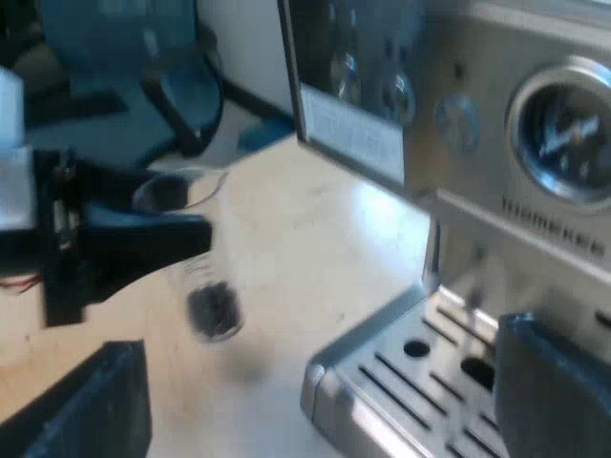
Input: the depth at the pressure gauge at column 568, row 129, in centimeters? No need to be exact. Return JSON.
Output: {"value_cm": 18}
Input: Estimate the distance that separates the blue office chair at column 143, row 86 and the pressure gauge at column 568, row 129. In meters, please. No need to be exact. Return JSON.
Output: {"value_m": 1.17}
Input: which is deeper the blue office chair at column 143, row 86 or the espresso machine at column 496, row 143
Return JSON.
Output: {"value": "blue office chair"}
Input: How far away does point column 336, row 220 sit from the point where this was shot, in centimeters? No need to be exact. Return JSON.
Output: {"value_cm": 64}
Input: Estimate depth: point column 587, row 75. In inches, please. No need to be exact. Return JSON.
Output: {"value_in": 6}
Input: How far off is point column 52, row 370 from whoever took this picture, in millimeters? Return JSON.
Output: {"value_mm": 512}
